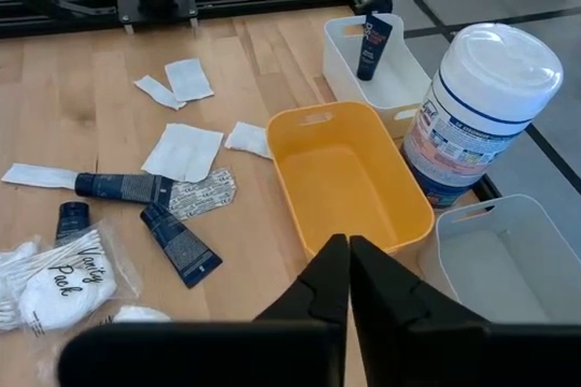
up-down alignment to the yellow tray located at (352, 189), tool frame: Down: 10.8 centimetres.
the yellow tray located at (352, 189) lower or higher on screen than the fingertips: Higher.
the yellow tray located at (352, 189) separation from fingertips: 36.4 centimetres.
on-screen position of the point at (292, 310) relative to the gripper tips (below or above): Below.
